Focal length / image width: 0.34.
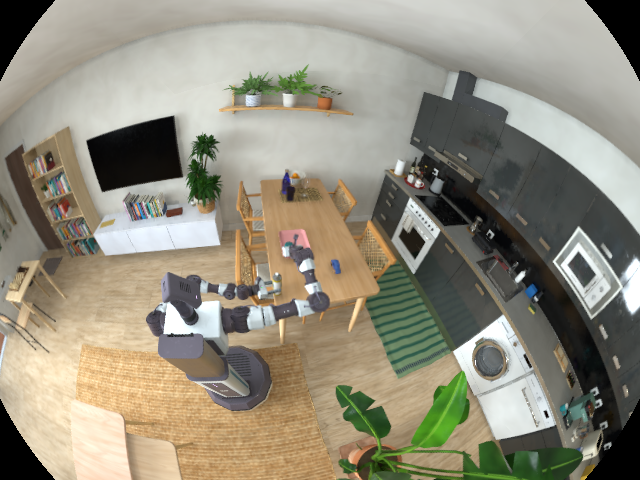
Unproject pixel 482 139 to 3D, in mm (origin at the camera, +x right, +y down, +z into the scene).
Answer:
(1545, -955, 1479)

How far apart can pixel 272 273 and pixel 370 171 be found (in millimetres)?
1992

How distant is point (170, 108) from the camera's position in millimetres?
1506

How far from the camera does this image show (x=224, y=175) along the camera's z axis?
7.313ft

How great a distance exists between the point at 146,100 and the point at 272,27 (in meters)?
1.43

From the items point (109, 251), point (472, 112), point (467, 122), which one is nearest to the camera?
point (472, 112)

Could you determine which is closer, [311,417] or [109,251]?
[311,417]

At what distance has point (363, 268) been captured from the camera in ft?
5.22

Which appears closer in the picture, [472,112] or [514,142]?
[514,142]

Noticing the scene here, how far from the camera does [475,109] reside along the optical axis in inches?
56.93

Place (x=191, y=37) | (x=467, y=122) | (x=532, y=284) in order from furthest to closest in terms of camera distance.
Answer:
(x=467, y=122) → (x=532, y=284) → (x=191, y=37)

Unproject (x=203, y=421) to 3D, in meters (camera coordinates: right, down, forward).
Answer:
(-0.926, 1.442, 1.096)

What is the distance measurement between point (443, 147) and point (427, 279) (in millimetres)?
1503

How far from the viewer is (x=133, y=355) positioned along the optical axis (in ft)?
4.24

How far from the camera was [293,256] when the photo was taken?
103.2cm

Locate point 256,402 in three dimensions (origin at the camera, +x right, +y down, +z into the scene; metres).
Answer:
(-0.455, 1.165, 1.190)

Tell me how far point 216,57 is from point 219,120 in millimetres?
675

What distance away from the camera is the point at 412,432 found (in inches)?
47.45

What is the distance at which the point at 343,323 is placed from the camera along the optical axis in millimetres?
2010

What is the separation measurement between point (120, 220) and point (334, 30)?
3262mm

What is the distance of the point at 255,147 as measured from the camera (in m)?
2.12

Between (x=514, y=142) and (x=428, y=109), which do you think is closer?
(x=514, y=142)

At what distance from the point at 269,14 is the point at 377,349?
3.17 m
